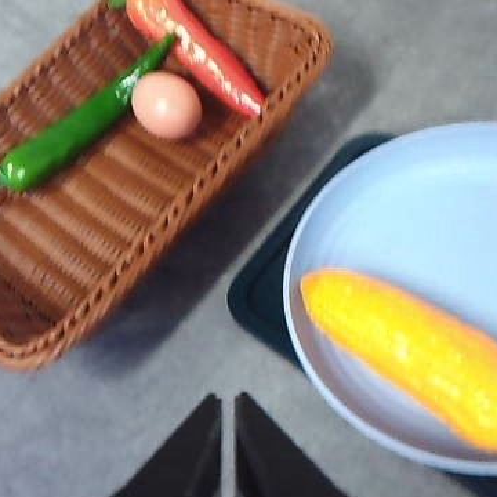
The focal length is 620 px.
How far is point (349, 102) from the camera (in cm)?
44.8
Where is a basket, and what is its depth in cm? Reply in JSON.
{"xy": [8, 278], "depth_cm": 43.6}
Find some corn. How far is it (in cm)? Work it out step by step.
Position in the image: (423, 359)
Edges: (396, 387), (451, 316)
Span in the image = √((451 − 396)² + (387 − 316)²) = 90 px
Actual span ≈ 4.5 cm
Distance = focal length × actual span ÷ span in the image = 620 × 4.5 ÷ 90 = 31.0 cm
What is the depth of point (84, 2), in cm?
58.9
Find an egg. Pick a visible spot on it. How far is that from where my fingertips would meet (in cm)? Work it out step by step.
Where the fingertips would meet: at (229, 411), depth ≈ 12.3 cm
Egg: at (167, 104), depth ≈ 42.2 cm
Forward = object depth − fingertip depth = 42.2 − 12.3 = 29.9 cm
Right of the fingertips ≈ -4.0 cm
Down from the fingertips ≈ -13.7 cm
Straight-line distance = √(forward² + right² + down²) = √(29.9² + (-4.0)² + (-13.7)²) = 33.1 cm
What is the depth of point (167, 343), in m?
0.391
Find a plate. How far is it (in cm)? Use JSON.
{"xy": [476, 222], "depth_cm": 37.2}
